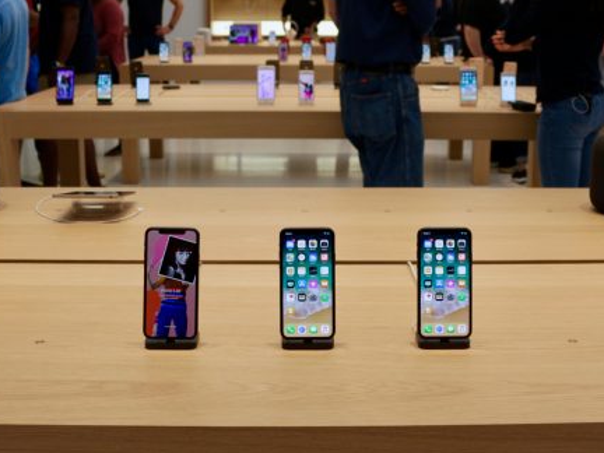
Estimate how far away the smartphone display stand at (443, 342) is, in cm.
133.3
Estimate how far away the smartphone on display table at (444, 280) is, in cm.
135.5
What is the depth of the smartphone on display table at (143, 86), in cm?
415.2
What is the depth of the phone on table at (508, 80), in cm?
407.8
